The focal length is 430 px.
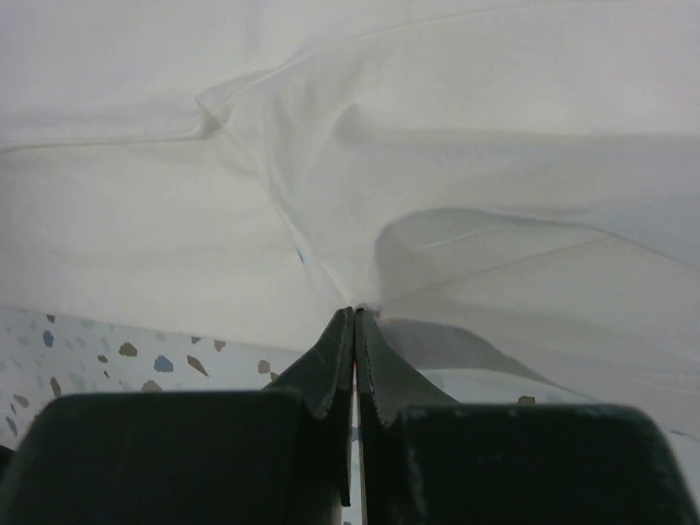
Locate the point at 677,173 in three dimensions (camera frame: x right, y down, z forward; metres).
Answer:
(0.108, -0.033, 0.144)

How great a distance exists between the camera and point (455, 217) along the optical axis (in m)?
0.18

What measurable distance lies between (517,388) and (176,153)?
20.6 centimetres

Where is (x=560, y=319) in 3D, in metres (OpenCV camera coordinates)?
(0.081, 0.020, 0.172)

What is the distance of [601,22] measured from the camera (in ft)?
0.46

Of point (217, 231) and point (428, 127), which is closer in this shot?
point (428, 127)

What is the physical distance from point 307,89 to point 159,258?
0.14 meters

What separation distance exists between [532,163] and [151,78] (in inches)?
7.56

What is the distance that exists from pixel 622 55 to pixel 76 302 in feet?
1.12

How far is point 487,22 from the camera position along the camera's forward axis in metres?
0.15

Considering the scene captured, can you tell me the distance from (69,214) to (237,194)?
0.459 ft

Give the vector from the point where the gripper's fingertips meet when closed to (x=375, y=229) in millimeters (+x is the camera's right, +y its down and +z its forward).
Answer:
(9, -36, 42)

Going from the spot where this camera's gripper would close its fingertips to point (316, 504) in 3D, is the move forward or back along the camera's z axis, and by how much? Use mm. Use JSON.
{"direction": "back", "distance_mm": 94}

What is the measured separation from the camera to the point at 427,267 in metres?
0.19

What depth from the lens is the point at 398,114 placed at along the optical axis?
0.577 feet

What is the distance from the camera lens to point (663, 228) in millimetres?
150

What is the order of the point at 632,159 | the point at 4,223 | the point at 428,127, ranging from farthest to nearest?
1. the point at 4,223
2. the point at 428,127
3. the point at 632,159

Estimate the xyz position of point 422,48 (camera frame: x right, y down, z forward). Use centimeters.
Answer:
(2.5, -8.5, 16.5)

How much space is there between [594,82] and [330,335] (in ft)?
0.41

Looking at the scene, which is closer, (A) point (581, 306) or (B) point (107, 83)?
(A) point (581, 306)

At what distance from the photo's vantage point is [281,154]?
200mm

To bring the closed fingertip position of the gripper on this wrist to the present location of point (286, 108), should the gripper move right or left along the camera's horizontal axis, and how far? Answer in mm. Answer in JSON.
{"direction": "left", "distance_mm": 31}

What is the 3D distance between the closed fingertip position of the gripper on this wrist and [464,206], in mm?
66

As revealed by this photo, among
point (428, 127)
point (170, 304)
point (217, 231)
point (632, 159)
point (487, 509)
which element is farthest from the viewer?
point (170, 304)

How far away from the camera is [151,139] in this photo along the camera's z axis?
0.760 feet

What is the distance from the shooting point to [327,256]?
0.21m

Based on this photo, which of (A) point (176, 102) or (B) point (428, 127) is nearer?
(B) point (428, 127)
